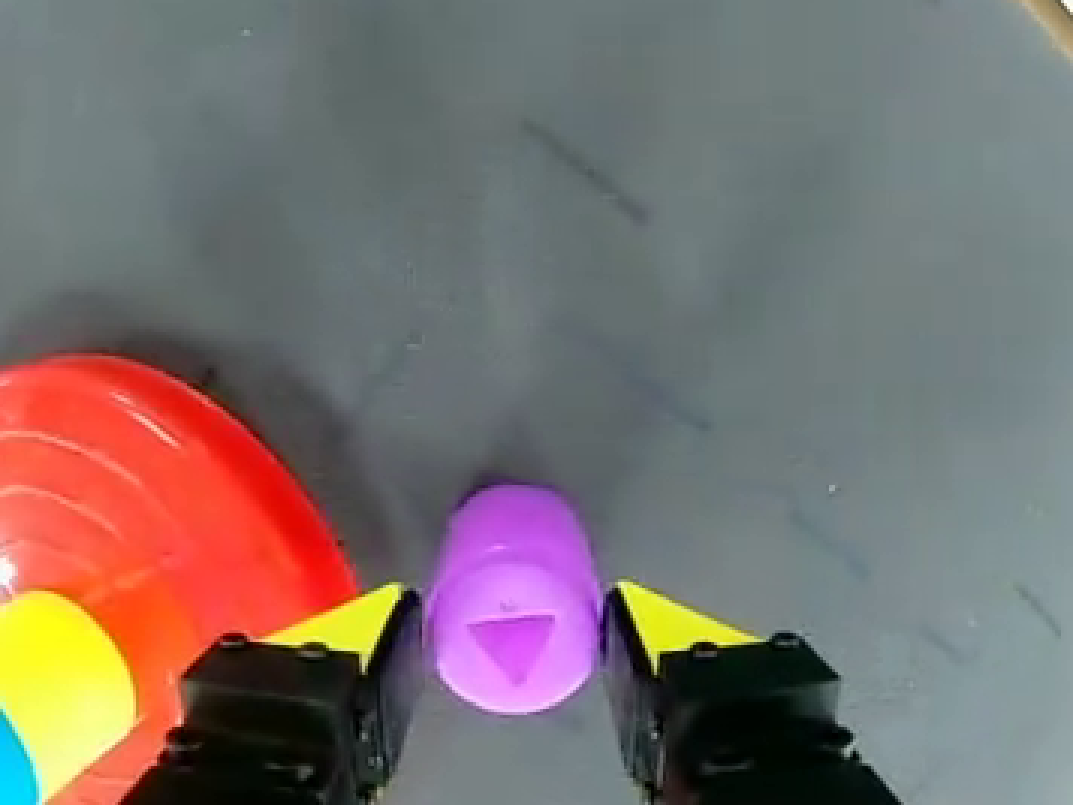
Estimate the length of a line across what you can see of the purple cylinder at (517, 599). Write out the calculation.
Physical span ≈ 2.9 cm
Opposite edges: (430, 591), (601, 607)
Apparent span = √((601 - 430)² + (607 - 591)²) = 172 px
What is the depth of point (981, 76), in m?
0.163
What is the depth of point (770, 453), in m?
0.160
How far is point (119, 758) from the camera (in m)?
0.127
